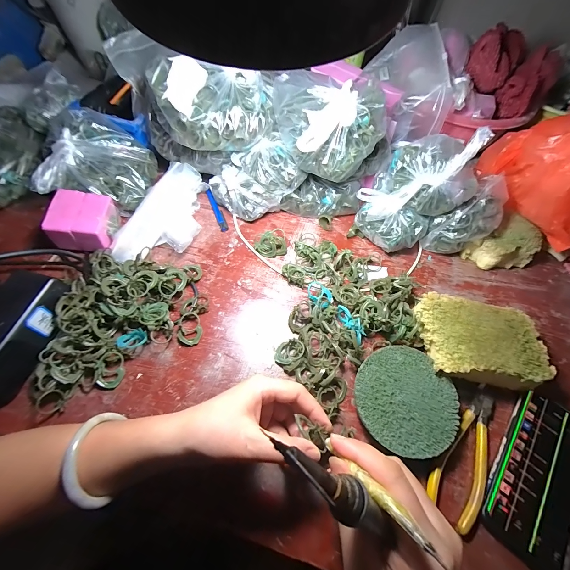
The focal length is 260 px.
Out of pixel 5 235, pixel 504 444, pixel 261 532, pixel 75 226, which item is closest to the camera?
pixel 261 532

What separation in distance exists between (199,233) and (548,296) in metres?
0.54

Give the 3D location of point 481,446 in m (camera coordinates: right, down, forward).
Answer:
(0.213, 0.175, 0.279)

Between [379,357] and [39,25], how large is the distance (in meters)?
0.94

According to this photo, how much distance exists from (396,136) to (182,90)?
1.039 ft

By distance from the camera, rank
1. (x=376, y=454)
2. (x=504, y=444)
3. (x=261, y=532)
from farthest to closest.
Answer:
(x=504, y=444)
(x=261, y=532)
(x=376, y=454)

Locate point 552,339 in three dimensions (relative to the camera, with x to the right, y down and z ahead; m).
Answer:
(0.370, 0.075, 0.356)

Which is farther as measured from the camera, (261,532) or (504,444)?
(504,444)

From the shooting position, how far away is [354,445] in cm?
19.4

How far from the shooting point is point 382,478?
0.566 ft

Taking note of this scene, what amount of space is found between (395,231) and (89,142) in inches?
18.21

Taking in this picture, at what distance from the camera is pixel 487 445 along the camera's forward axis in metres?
0.28

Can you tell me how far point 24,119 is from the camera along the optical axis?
1.308 ft

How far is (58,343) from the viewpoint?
0.938 feet

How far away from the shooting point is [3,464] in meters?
0.21

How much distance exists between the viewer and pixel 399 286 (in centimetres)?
34.0

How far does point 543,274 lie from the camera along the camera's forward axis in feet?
1.32

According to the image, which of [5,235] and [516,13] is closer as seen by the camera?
[5,235]

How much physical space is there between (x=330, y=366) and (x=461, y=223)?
27.8 cm

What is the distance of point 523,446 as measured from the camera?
10.94 inches

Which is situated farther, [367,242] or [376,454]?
[367,242]

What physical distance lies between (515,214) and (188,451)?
1.769 ft

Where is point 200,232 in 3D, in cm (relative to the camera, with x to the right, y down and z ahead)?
(-13.1, -8.2, 40.0)
